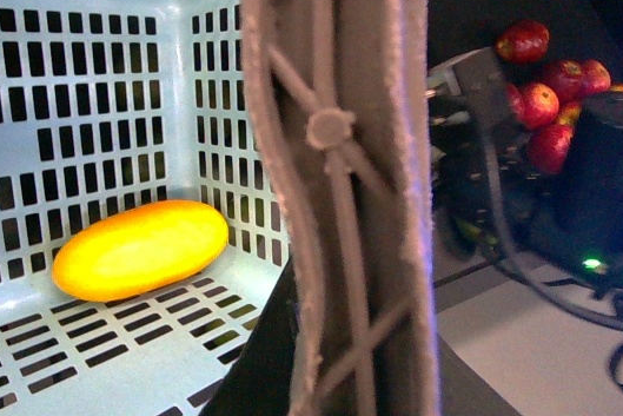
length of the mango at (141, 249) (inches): 5
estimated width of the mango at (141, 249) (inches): 2
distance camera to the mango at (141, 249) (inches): 12
